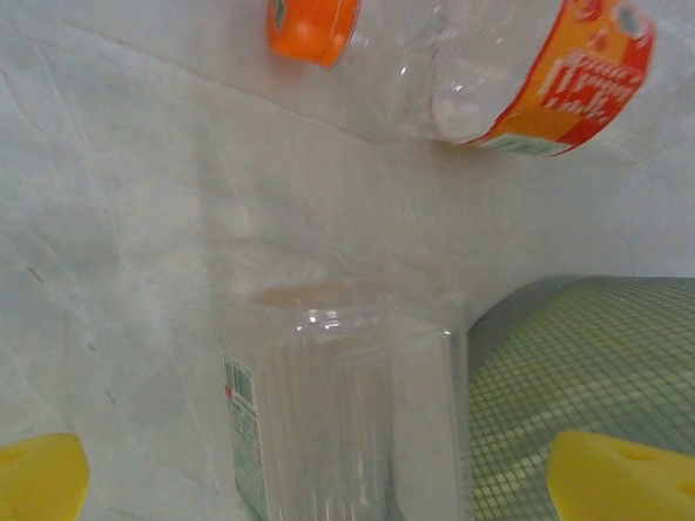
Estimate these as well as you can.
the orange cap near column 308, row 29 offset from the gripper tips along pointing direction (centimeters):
7.5
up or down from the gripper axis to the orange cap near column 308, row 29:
up
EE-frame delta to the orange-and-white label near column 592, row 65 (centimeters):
right: 8.3, then up: 7.1, then forward: 8.3
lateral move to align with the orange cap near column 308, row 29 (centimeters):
left: 0.2
